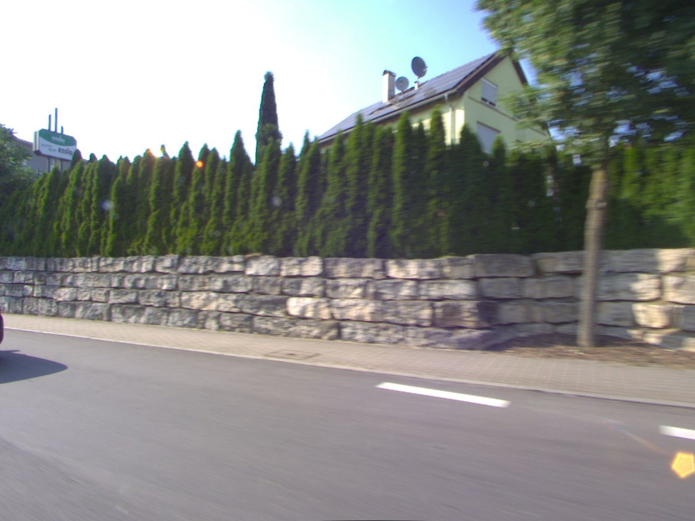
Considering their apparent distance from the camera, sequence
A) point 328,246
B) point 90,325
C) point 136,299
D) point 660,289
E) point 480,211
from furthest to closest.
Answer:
point 136,299, point 90,325, point 328,246, point 480,211, point 660,289

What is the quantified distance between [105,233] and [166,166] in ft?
10.2

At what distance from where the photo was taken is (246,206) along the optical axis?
11.6 m

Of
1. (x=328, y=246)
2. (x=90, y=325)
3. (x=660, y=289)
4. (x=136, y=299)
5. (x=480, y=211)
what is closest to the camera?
(x=660, y=289)

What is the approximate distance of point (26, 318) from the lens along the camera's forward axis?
13658 millimetres

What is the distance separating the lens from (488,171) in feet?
30.3

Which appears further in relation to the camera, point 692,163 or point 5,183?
point 5,183

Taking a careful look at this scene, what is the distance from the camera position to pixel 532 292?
8532mm

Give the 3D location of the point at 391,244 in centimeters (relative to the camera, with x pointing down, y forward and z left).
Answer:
(-34, 944, -98)

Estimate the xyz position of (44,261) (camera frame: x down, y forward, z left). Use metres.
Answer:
(0.03, 15.42, 10.48)

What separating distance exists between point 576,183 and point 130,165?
13262 millimetres

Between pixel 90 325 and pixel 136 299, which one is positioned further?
pixel 136 299

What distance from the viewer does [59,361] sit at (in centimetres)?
740

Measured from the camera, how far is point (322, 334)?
910 cm

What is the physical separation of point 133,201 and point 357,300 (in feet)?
28.9

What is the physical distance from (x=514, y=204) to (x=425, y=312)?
313 centimetres

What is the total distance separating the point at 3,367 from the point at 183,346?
2665 millimetres

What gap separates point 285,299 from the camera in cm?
993

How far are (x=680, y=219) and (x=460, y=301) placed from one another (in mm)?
4453

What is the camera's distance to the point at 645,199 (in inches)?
328

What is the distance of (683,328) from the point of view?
6946 millimetres

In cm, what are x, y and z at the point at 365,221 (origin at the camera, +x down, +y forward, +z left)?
(-86, 980, -42)

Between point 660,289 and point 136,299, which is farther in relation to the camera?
point 136,299
